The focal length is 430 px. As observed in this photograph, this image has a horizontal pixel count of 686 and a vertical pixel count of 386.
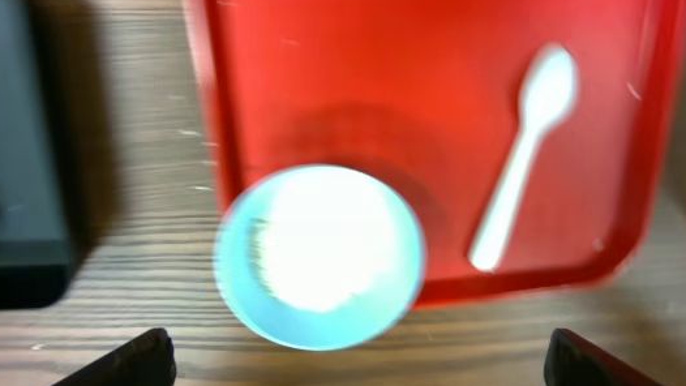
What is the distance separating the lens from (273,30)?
252 millimetres

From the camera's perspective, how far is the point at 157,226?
285mm

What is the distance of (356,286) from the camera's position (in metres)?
0.297

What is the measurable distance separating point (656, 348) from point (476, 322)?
174 mm

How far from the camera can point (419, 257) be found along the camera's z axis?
0.269 meters

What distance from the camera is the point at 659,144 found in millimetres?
279

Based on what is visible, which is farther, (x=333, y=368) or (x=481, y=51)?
(x=333, y=368)

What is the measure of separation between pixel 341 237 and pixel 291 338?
7.2 centimetres

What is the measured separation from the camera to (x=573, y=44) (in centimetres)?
26.8

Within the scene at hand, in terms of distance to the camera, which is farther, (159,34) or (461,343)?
(461,343)

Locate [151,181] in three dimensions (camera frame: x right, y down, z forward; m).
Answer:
(-0.122, -0.007, 0.276)

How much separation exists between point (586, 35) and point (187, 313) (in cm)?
33.1

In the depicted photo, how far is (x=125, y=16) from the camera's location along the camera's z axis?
24.6 cm

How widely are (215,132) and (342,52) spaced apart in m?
0.089

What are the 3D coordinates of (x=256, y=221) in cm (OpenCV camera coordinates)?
(-5.5, 1.8, 27.4)

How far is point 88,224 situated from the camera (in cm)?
28.1

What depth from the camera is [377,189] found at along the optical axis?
273 mm

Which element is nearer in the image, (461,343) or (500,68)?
(500,68)

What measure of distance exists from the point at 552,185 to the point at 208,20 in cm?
24.9

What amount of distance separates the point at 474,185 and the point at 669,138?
151 mm

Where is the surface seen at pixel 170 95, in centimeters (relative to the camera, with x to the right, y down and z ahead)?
(-10.4, -5.9, 26.2)
